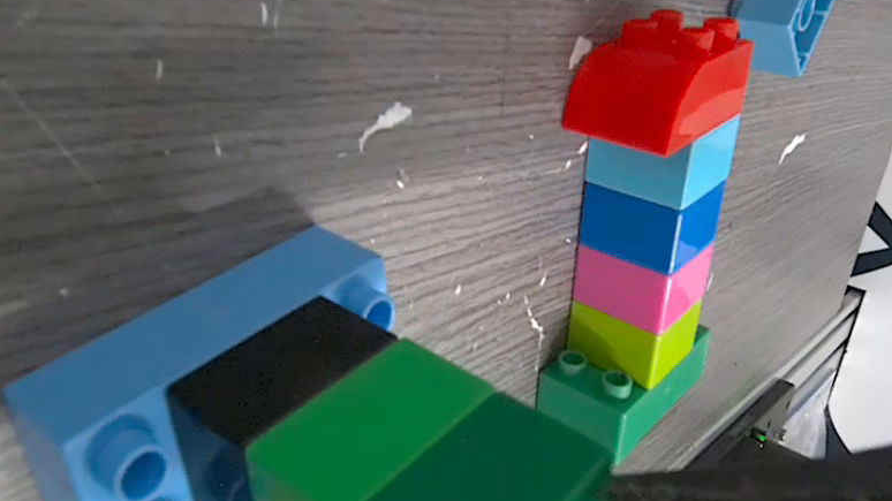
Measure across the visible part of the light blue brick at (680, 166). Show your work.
Actual span: about 4.2 cm
Edge pixels: (586, 181), (733, 159)
Span in the image = sqrt((733 - 586)^2 + (181 - 159)^2) = 149 px
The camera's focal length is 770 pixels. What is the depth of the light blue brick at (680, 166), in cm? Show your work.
Depth = focal length * actual span / span in the image = 770 * 4.2 / 149 = 21.7 cm
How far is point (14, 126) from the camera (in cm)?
10.4
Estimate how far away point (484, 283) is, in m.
0.209
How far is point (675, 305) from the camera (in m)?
0.235
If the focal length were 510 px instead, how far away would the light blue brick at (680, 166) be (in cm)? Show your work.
Depth = focal length * actual span / span in the image = 510 * 4.2 / 149 = 14.4 cm
